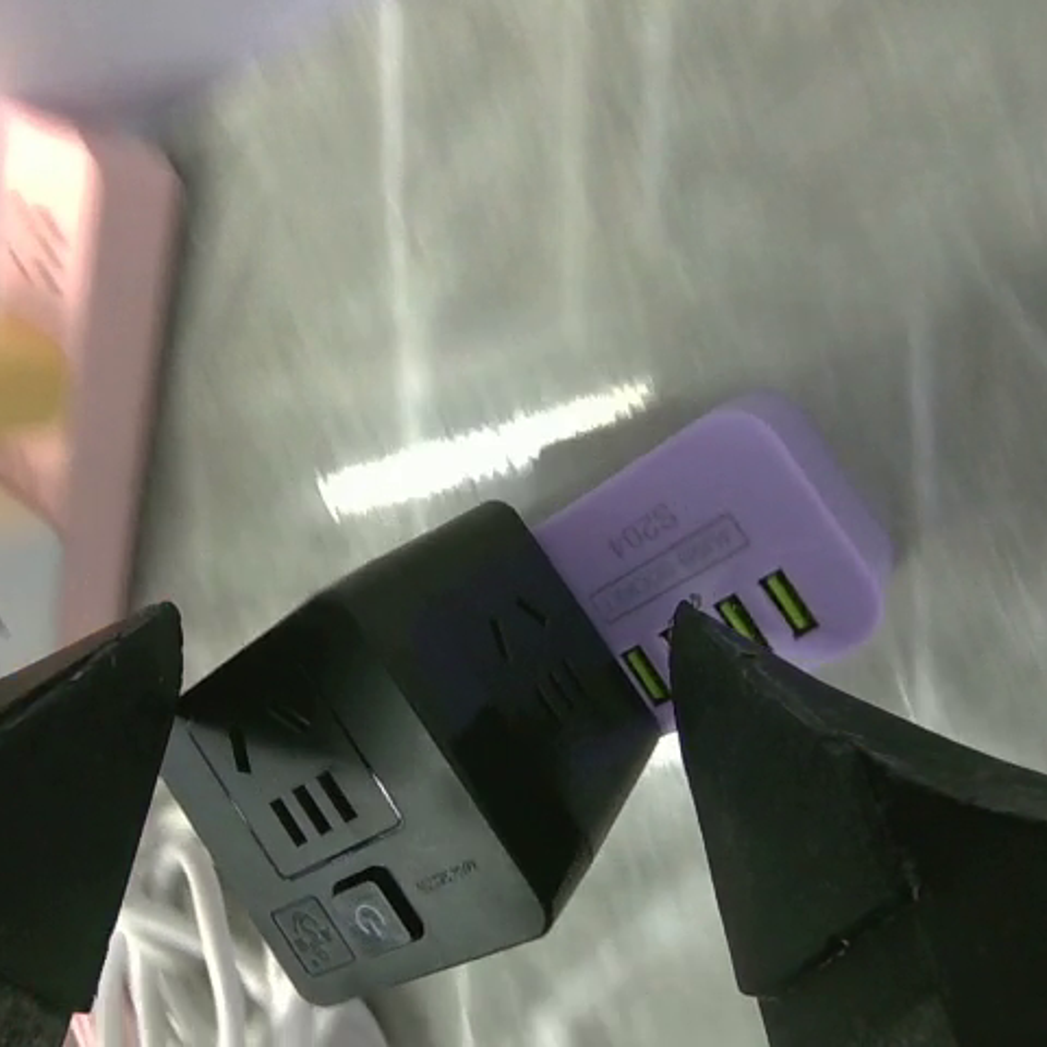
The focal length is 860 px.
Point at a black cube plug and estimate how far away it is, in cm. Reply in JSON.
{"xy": [404, 773], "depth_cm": 12.3}
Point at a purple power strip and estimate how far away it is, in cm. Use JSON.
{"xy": [738, 522], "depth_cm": 14.8}
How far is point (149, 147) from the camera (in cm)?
21.8
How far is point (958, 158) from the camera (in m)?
0.149
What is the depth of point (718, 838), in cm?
12.0
